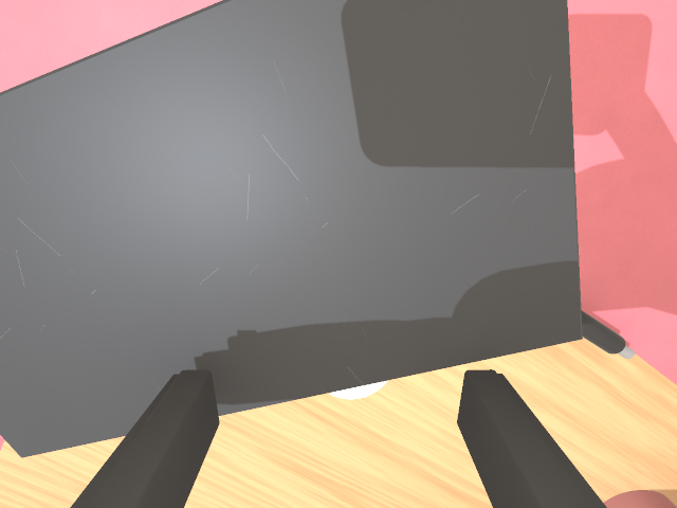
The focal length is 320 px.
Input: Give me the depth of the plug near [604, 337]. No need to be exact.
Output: 148 millimetres
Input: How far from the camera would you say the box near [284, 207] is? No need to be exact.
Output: 69 millimetres
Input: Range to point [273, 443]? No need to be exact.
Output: 196 millimetres
